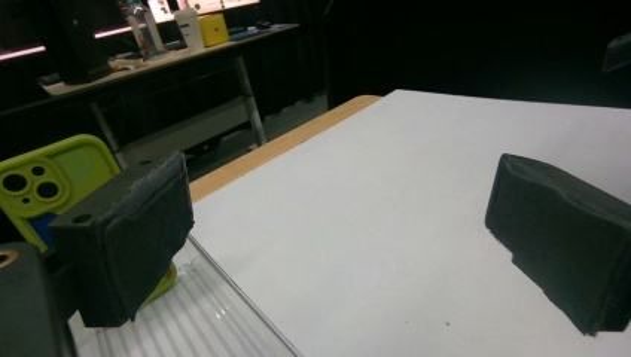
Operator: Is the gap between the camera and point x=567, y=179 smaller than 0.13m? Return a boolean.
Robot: True
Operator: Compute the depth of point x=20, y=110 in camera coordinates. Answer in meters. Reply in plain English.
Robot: Point x=20, y=110 is at a depth of 0.805m.
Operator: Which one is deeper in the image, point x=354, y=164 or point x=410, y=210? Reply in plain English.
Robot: From the camera's viewpoint, the farther of point x=410, y=210 and point x=354, y=164 is point x=354, y=164.
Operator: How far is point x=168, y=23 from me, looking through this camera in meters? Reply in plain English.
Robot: The camera is separated from point x=168, y=23 by 1.518m.
